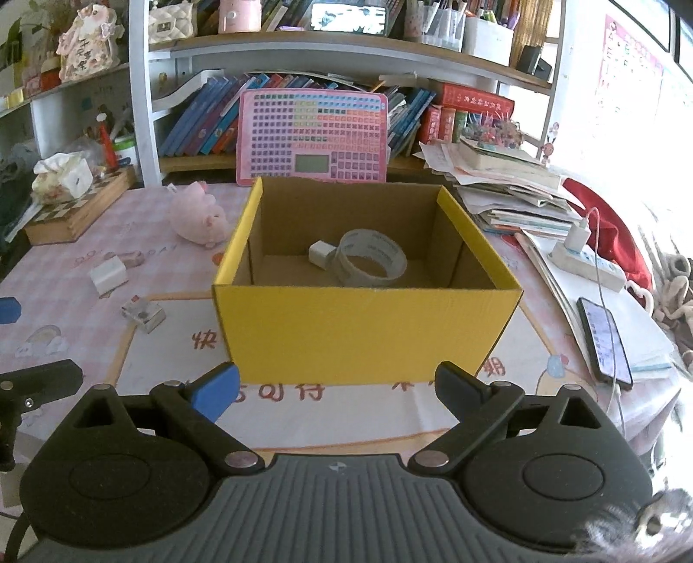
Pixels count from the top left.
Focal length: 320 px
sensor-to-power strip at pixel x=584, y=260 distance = 45 centimetres
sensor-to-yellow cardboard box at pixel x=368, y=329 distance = 25 centimetres
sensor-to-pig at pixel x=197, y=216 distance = 43 centimetres
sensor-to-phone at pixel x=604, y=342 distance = 32 centimetres
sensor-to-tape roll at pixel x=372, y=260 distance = 46 centimetres
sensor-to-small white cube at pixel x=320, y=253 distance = 42 centimetres
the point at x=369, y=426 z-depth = 27 centimetres
